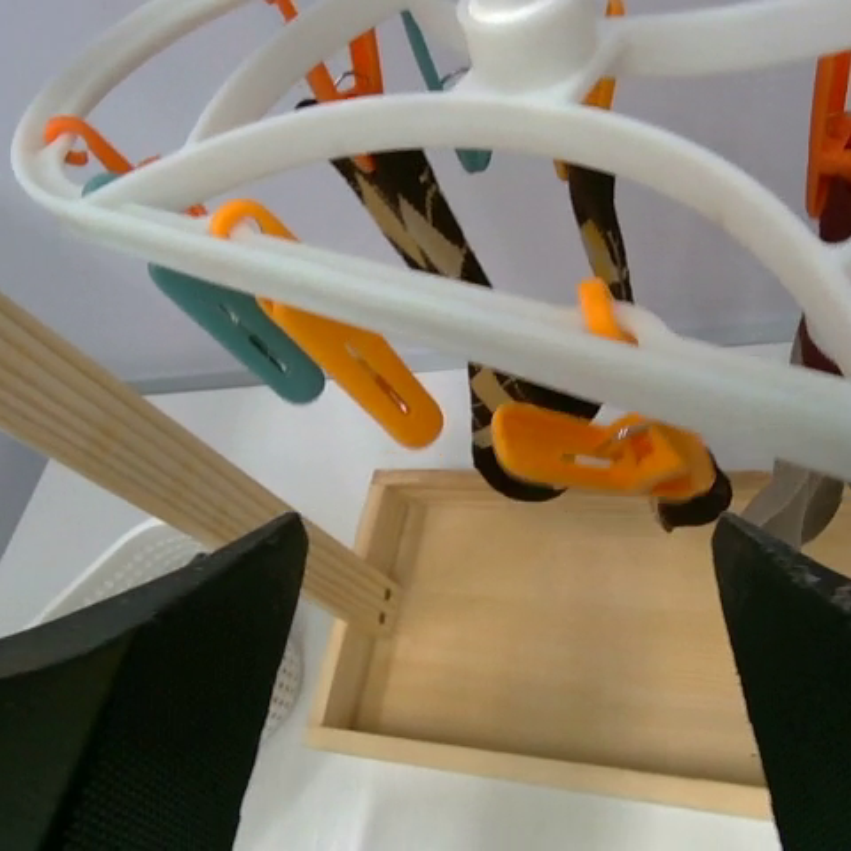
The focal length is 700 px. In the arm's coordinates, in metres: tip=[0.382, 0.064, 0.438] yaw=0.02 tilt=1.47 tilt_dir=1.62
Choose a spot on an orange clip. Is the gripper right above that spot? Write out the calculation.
Orange clip: pixel (337, 353)
Going straight down, the gripper lands at: (677, 774)
Offset right in the image ≈ -0.033 m
Offset up in the image ≈ 0.035 m
Image right, in the arm's axes = (cos(yaw), sin(yaw)) = (cos(0.02), sin(0.02)) = (1.000, 0.020)
Image up, in the arm's axes = (-sin(yaw), cos(yaw)) = (-0.020, 1.000)
Move = offset right × image right + offset up × image up = -0.033 × (1.000, 0.020) + 0.035 × (-0.020, 1.000) = (-0.034, 0.034) m
New position = tip + move = (0.382, 0.064) + (-0.034, 0.034) = (0.348, 0.098) m
Length of the move = √((-0.034)² + 0.034²) = 0.048 m
Lined up (within 0.02 m)? 0.048 ≥ 0.02, so no
